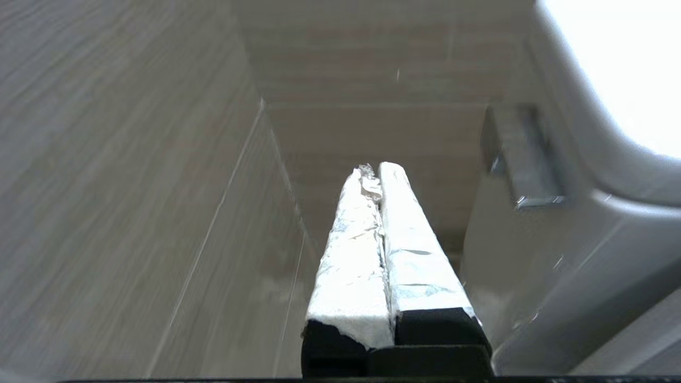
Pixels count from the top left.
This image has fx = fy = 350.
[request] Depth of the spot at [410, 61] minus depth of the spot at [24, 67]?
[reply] 22.9 cm.
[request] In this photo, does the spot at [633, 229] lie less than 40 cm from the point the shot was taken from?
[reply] Yes.
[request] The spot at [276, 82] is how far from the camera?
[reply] 44.7 cm.
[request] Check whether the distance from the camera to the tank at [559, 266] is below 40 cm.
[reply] Yes.
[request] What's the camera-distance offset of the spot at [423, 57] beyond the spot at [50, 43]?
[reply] 21.1 cm.
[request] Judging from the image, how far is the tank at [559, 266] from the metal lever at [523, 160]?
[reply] 6.9 cm.
